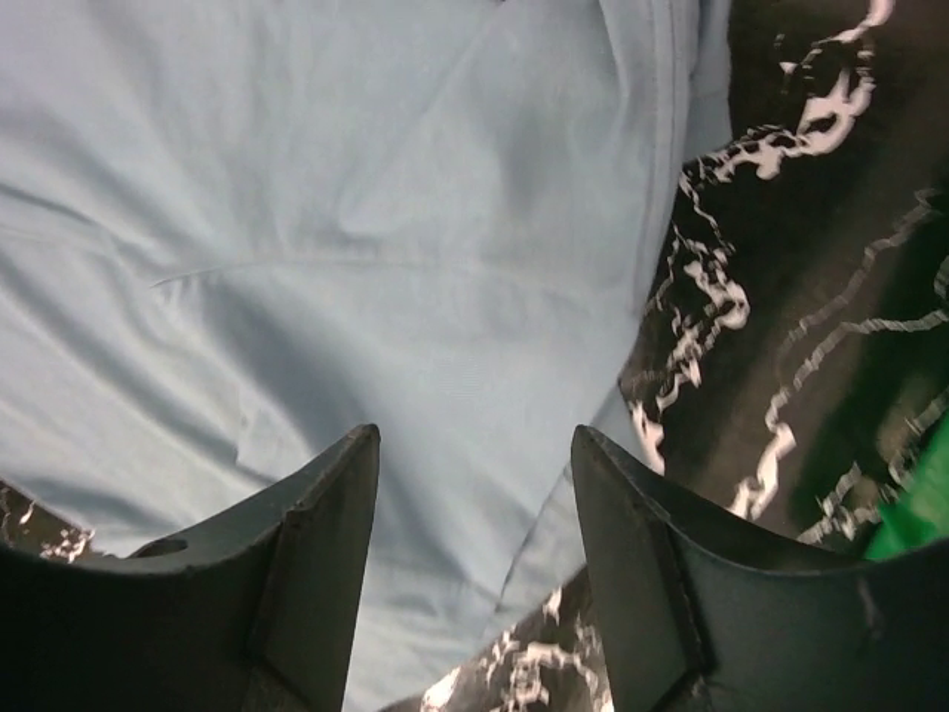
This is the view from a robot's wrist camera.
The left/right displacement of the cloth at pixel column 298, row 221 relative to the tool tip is 8.0 centimetres to the left.
